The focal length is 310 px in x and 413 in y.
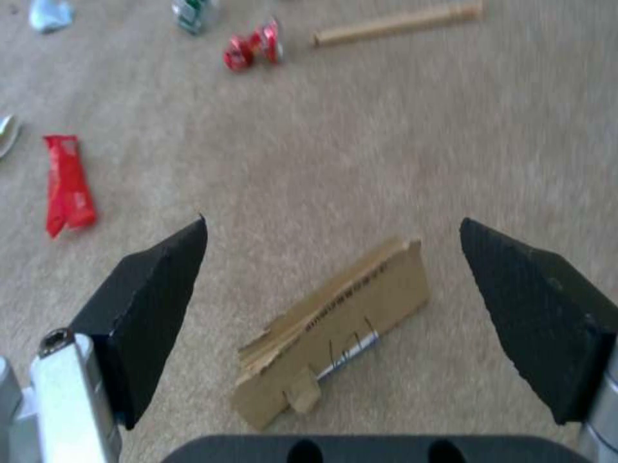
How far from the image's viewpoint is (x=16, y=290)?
49.7 centimetres

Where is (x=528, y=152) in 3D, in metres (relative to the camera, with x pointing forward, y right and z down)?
(0.341, 0.244, -0.066)

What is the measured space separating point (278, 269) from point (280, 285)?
1.7 cm

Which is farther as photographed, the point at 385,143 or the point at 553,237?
the point at 385,143

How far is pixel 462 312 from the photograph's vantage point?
29.5cm

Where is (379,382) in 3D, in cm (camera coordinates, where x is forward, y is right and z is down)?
(29.1, 6.7, 10.7)

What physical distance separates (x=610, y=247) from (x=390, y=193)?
20.6 cm

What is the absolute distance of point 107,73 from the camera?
28.41 inches

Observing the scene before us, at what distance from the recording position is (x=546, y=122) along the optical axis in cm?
34.8

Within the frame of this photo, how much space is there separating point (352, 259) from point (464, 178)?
146 millimetres

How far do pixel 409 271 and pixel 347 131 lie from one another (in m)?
0.204

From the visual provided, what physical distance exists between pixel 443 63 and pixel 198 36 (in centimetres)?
50.4

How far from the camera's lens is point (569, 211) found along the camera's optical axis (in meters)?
0.303

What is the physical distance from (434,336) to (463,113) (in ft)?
0.725

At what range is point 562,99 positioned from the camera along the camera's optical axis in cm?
35.4

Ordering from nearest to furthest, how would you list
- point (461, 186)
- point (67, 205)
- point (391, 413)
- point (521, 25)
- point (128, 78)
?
point (391, 413), point (461, 186), point (521, 25), point (67, 205), point (128, 78)

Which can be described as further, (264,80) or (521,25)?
(264,80)

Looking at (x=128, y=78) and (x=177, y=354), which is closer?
(x=177, y=354)

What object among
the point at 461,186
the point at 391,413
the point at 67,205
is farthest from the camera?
the point at 67,205

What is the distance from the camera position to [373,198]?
37.5 cm

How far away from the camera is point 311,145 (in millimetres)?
439

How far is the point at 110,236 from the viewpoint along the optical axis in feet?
1.588

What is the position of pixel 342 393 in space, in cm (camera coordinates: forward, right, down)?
(29.7, 3.2, 11.7)
